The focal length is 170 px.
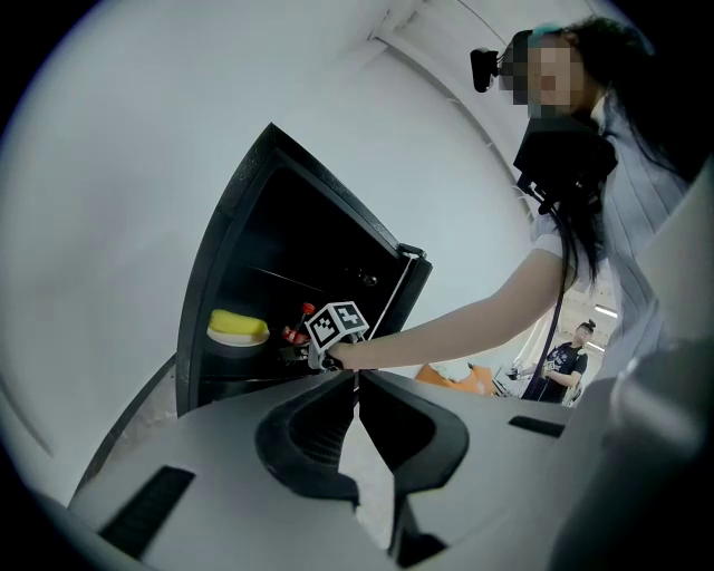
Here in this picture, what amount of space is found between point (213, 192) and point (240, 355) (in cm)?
56.8

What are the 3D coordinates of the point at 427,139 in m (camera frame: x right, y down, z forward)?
(0.517, -1.077, 0.962)

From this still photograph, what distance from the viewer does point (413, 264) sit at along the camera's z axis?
15.06 inches

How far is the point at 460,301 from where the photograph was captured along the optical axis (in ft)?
4.535

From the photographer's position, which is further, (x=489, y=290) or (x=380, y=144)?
(x=489, y=290)

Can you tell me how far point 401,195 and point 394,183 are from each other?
0.089m

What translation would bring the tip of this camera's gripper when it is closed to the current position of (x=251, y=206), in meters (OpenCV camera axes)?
(-0.125, -0.141, 0.049)

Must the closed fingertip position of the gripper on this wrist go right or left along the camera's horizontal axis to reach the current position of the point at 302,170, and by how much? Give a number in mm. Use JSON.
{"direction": "left", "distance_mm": 75}

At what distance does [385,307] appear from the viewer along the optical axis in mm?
396

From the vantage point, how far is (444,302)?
1.314m

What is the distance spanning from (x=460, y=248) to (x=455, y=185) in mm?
510

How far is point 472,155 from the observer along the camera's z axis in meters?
1.119

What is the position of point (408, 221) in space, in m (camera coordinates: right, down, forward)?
(0.336, -0.423, 1.046)

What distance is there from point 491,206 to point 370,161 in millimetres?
1294

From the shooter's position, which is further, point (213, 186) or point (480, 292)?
point (480, 292)

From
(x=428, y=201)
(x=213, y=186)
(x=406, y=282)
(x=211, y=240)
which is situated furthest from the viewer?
(x=428, y=201)

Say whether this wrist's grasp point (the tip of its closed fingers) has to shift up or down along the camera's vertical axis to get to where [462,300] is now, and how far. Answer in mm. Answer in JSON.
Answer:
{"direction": "down", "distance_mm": 85}

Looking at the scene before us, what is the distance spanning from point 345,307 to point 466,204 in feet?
4.830

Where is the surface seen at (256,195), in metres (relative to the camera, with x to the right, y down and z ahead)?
(-0.112, -0.099, 0.157)

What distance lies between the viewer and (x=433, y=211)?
3.588ft

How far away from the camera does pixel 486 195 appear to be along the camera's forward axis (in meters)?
1.256

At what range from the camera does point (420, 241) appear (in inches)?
43.63

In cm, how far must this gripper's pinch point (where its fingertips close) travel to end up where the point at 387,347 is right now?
17.1

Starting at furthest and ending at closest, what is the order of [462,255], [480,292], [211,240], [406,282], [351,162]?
[480,292]
[462,255]
[351,162]
[406,282]
[211,240]

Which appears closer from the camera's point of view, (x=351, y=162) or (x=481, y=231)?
(x=351, y=162)

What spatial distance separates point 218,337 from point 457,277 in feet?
5.067

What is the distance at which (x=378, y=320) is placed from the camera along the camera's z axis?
39.9cm
